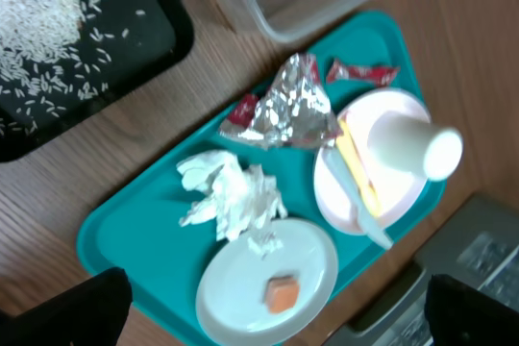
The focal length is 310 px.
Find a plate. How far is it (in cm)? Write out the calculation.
Position in the image: (237, 322)
Edges: (201, 326), (333, 245)
Size in the image = sqrt((333 - 201)**2 + (326 - 245)**2) = 155 px
Physical size ~ 18.7 cm
Depth = focal length * physical size / size in the image = 310 * 18.7 / 155 = 37.4 cm
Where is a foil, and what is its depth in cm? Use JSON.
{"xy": [291, 120], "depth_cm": 30.8}
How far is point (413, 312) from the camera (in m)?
0.450
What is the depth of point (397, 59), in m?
0.368
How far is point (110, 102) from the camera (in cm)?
26.6
